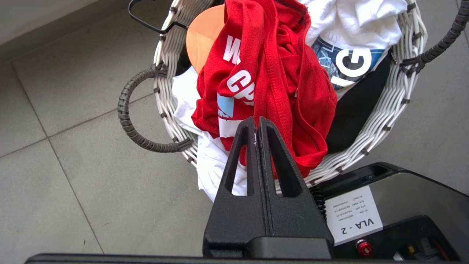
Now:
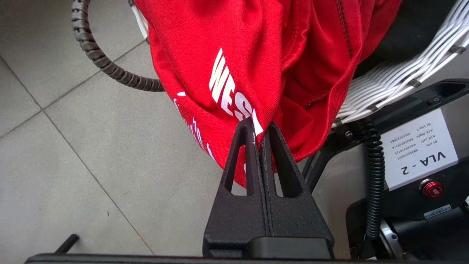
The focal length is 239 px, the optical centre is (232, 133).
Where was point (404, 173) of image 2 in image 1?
[343, 232]
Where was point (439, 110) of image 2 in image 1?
[368, 186]
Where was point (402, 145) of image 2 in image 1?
[342, 210]
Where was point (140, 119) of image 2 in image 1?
[135, 157]
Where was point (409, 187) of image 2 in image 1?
[348, 245]
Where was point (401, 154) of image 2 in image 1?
[341, 217]
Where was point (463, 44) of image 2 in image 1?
[367, 150]
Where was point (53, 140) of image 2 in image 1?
[50, 166]
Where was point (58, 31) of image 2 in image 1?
[80, 76]
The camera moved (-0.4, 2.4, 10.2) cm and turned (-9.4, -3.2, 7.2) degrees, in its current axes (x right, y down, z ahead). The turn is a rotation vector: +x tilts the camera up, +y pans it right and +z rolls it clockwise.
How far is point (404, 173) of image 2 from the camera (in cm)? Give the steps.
Match in image 1: (343, 232)
Lens distortion: small
With the camera's turn undone = (343, 232) rotated by (9.4, 3.2, -7.2) degrees = (363, 176)
Disparity in x = 363 - 404 = -41 px
Pixels from centre = 363 - 232 = 131 px
Depth = (focal length × move right - pixels from centre × move ahead) / disparity = (239 × (-0.4) - 131 × 10.2) / (-41) = (-95.6 - 1336.2) / (-41) = -1431.8 / (-41) = 34.9 cm
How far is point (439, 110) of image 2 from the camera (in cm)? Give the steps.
Match in image 1: (368, 186)
Lens distortion: small
With the camera's turn undone = (368, 186) rotated by (9.4, 3.2, -7.2) degrees = (387, 129)
Disparity in x = 387 - 439 = -52 px
Pixels from centre = 387 - 232 = 155 px
Depth = (focal length × move right - pixels from centre × move ahead) / disparity = (239 × (-0.4) - 155 × 10.2) / (-52) = (-95.6 - 1581) / (-52) = -1676.6 / (-52) = 32.2 cm
